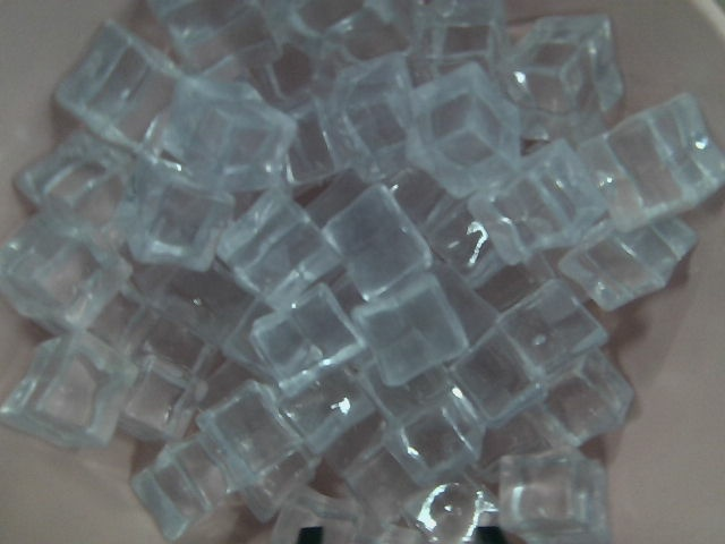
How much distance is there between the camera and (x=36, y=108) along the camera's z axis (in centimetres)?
13.7

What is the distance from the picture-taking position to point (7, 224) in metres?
0.142

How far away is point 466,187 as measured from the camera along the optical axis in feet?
0.477

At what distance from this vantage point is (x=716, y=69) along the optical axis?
119mm

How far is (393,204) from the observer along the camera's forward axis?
147 millimetres
